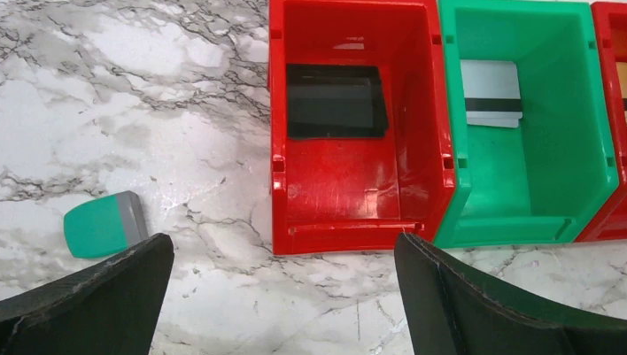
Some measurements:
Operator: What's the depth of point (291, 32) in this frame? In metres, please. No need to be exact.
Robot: approx. 0.29 m
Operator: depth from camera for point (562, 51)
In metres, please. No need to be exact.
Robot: approx. 0.31 m
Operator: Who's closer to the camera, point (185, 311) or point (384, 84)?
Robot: point (185, 311)
